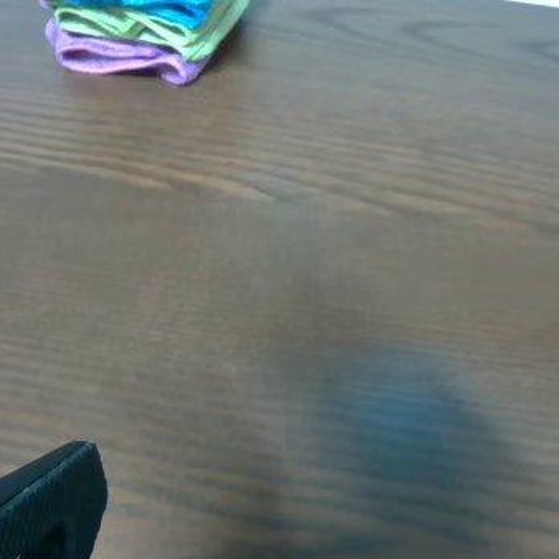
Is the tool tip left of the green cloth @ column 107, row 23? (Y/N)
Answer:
N
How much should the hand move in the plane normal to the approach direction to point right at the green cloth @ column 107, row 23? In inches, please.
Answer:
left by 6.0 inches / up by 3.2 inches
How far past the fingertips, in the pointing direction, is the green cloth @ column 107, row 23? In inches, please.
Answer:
12.3 inches
